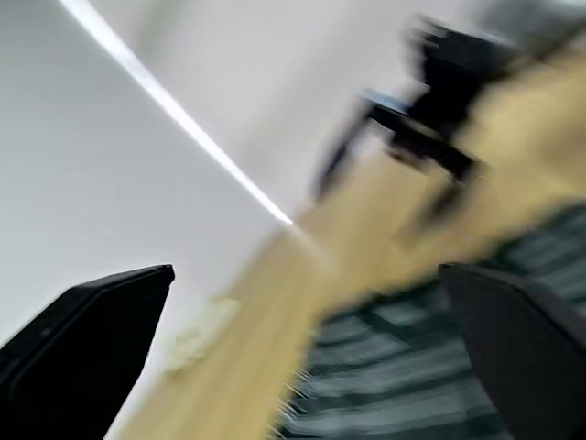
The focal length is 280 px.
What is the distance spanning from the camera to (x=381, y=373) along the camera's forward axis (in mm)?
252

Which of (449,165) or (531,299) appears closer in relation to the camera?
(531,299)

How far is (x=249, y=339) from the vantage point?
500 mm

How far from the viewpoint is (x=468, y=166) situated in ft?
0.785

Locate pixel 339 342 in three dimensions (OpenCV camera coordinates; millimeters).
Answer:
(47, 121, 323)

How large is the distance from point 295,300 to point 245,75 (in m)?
0.739

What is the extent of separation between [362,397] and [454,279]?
20.5cm

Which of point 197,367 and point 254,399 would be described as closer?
point 254,399

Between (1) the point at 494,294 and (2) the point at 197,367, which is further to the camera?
(2) the point at 197,367

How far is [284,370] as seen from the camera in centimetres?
35.8

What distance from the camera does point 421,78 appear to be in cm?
23.4

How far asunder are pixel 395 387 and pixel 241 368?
28.3 cm

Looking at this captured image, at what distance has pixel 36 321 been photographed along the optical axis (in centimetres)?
5.7

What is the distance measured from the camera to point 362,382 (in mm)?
260

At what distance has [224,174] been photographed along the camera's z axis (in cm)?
98.5

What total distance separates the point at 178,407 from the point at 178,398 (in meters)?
0.032

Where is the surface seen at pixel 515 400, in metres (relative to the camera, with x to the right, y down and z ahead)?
(0.051, 0.038, 0.065)

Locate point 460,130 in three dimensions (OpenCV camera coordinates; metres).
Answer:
(0.138, -0.092, 0.238)

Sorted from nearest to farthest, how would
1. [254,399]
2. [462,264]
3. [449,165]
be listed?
[462,264] → [449,165] → [254,399]

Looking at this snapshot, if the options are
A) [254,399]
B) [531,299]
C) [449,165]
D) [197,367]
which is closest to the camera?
[531,299]

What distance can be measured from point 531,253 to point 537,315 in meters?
0.234

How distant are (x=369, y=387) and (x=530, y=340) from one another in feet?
0.727

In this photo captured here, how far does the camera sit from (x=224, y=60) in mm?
865
